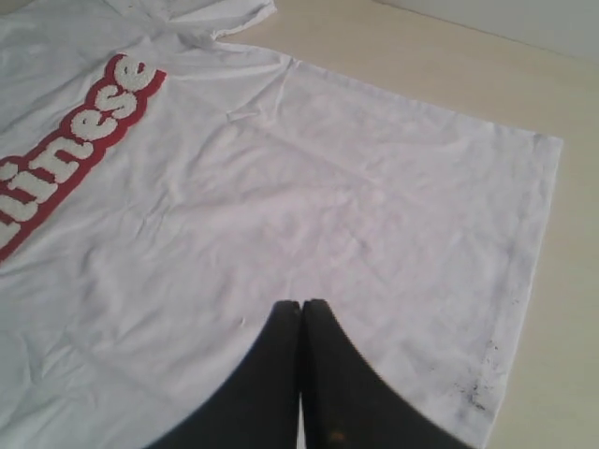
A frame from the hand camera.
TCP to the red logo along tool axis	12.5 in
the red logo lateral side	Left
